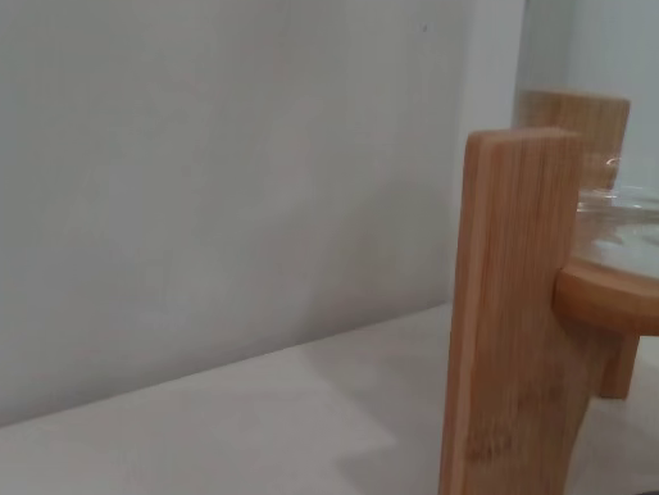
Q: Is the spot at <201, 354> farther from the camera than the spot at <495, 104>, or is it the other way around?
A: the spot at <495, 104>
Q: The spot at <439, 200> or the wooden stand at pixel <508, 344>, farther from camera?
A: the spot at <439, 200>
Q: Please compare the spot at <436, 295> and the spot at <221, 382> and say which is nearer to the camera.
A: the spot at <221, 382>
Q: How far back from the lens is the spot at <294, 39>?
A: 14.8 in
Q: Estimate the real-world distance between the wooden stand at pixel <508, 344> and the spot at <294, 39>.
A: 8.0 in
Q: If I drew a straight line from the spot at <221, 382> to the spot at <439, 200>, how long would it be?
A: 7.0 in
